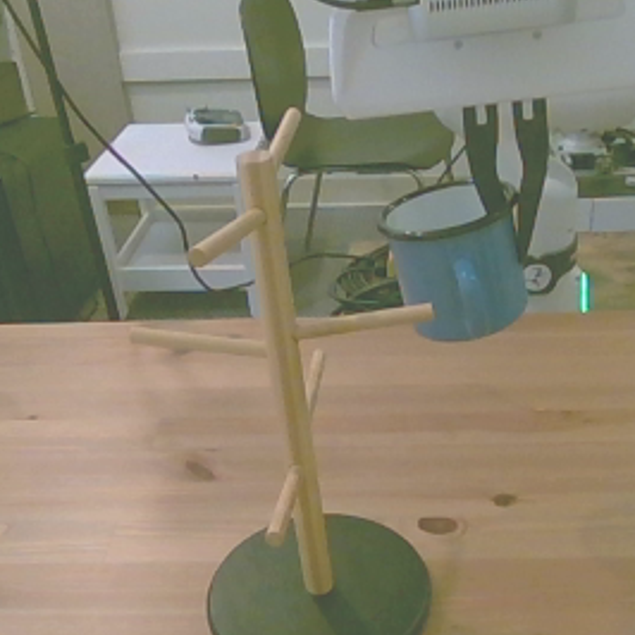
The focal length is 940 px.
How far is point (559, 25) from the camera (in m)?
0.53
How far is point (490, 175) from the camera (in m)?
0.57
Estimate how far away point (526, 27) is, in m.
0.53
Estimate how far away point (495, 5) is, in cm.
53.0
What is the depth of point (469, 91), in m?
0.55
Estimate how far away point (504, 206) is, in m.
0.58
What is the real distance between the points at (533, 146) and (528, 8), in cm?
7.8
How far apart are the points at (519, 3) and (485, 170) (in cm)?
9.6
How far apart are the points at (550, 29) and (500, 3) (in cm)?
3.2
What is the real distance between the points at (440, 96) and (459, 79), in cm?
1.5
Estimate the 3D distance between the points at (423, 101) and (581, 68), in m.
0.09
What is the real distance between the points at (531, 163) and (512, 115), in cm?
3.1
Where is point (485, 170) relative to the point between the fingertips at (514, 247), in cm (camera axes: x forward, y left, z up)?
-2.8, 2.1, 4.2
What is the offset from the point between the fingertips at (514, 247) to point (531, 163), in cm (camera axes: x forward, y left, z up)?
-3.4, -0.6, 4.6
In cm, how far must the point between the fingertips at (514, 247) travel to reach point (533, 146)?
6.7
